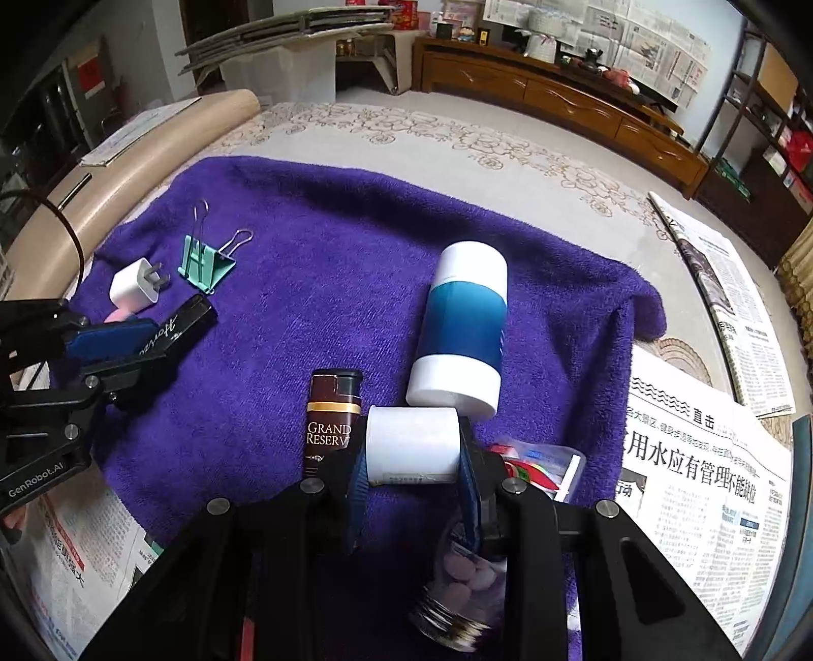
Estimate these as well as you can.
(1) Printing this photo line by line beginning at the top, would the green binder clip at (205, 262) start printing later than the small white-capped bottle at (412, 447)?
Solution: No
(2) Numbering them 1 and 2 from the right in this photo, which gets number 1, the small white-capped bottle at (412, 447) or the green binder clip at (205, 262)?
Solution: The small white-capped bottle
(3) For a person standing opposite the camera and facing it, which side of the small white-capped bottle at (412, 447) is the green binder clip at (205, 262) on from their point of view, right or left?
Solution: Right
